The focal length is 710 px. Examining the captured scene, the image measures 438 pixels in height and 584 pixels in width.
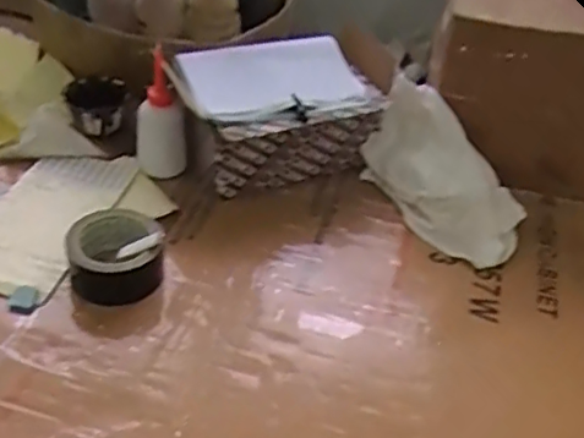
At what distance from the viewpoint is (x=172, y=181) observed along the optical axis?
850 mm

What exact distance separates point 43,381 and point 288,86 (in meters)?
0.409

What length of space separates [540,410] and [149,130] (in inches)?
20.01

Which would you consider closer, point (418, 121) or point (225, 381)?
point (225, 381)

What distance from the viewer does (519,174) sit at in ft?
2.911

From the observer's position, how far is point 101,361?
65.1 centimetres

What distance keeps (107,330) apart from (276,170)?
0.903 ft

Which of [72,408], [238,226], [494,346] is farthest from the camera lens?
[238,226]

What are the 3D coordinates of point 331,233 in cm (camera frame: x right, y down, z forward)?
(4.5, 1.6, 82.2)

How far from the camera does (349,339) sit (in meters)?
0.704

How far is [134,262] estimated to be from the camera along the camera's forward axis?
0.691m

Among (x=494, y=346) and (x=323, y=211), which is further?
(x=323, y=211)

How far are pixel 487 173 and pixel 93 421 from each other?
20.20 inches

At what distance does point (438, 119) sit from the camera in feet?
2.776

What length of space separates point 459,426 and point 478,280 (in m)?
0.194

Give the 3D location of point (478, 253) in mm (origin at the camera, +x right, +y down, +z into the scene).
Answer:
(210, 39, 803)

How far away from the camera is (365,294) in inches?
29.42

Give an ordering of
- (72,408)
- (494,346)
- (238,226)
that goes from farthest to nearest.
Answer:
(238,226), (494,346), (72,408)

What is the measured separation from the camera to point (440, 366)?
682 mm

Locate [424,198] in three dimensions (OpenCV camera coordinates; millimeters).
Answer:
(154, -24, 828)

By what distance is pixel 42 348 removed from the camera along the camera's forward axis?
0.651 meters

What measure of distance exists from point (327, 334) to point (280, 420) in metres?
0.107
